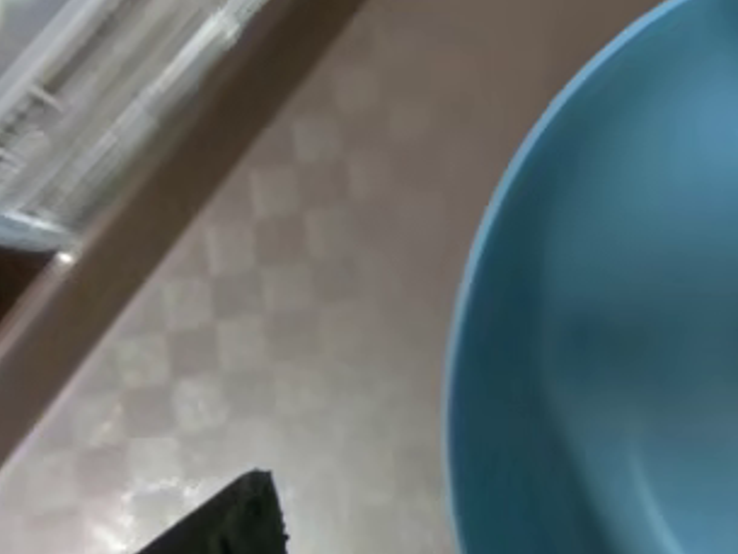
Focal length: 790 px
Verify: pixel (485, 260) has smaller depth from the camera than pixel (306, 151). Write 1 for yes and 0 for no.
1
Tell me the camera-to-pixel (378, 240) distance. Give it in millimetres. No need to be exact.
Approximately 205 mm
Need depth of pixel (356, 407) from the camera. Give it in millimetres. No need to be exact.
Approximately 200 mm
